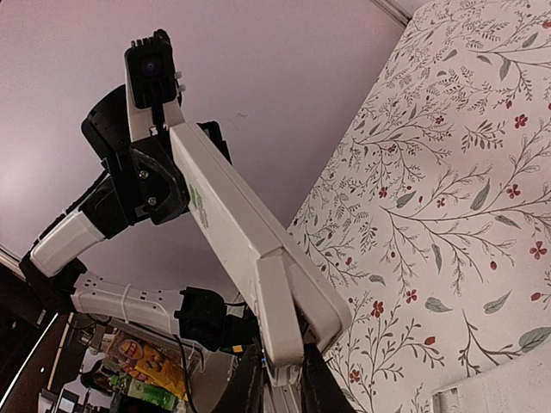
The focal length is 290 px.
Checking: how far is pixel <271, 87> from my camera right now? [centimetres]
Pixel <271, 87> sits about 59.4 centimetres away.
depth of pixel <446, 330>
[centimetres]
Looks like 20.5 centimetres.
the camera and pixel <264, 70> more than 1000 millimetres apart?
no
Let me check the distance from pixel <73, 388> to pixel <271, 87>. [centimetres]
I'd say 384.0 centimetres.
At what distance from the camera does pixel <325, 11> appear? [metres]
It's roughly 0.568 metres from the lens.
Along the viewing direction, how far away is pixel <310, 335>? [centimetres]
It's about 8.8 centimetres away.
